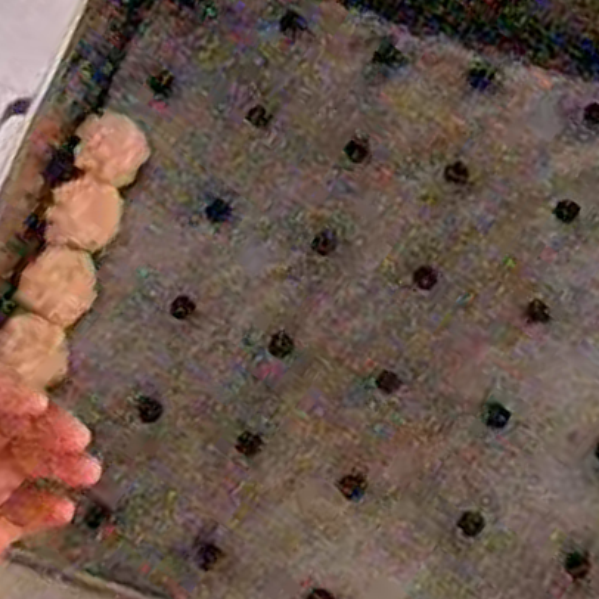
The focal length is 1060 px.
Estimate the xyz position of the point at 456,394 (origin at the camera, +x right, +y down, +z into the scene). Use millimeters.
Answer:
(93, 56, 618)

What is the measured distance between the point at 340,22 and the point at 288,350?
199mm

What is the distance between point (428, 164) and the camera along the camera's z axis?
655mm

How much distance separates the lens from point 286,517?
1.988ft

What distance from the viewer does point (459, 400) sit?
61.7 centimetres

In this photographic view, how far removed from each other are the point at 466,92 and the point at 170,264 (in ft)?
0.684

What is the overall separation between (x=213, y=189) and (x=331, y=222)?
2.92 inches

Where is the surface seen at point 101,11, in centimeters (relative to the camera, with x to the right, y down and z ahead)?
(-11.1, -16.1, 60.2)

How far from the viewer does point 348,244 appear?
2.109 ft

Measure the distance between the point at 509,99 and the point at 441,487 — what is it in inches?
9.34

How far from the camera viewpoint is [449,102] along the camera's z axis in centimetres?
64.9

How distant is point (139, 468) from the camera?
0.607 meters

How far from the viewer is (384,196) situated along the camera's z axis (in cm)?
65.1

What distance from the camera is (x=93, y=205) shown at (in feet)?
2.067

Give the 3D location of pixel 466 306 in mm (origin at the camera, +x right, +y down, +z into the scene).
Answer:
(101, 4, 631)

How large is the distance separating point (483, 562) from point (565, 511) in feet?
0.181

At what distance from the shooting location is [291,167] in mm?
652

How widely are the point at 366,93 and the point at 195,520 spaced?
0.276 metres

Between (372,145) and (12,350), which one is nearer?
(12,350)
